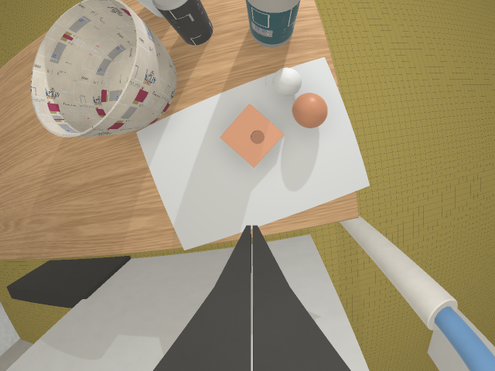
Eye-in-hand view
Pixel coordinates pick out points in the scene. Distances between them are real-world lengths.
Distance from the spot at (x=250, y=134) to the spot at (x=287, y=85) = 8.9 cm
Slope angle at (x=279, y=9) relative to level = 90 deg
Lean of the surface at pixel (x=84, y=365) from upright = 0 deg
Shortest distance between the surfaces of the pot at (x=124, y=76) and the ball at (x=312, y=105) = 18.0 cm
